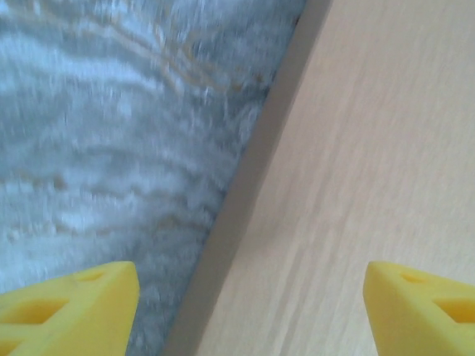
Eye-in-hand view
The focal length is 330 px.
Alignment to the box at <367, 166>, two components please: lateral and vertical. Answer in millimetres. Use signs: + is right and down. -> (49, -10)
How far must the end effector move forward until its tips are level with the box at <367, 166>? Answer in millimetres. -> 53
